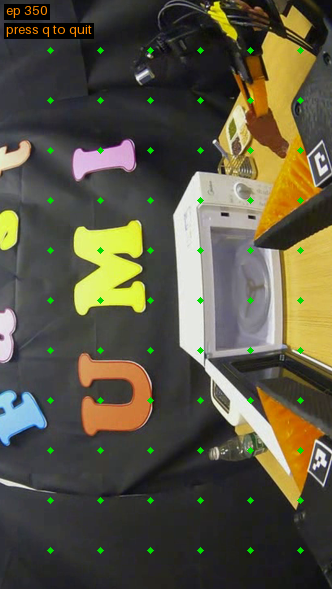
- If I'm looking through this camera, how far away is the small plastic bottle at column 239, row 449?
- That's 464 mm.
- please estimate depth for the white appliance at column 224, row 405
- It's about 557 mm away.
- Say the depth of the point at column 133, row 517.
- Somewhere near 624 mm.
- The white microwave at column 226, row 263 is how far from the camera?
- Roughly 720 mm from the viewpoint.
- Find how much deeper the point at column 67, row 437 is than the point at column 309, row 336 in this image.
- The point at column 67, row 437 sits 344 mm further back.
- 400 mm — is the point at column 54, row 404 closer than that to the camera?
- no
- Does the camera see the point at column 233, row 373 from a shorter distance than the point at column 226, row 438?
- yes
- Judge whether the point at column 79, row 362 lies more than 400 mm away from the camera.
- yes
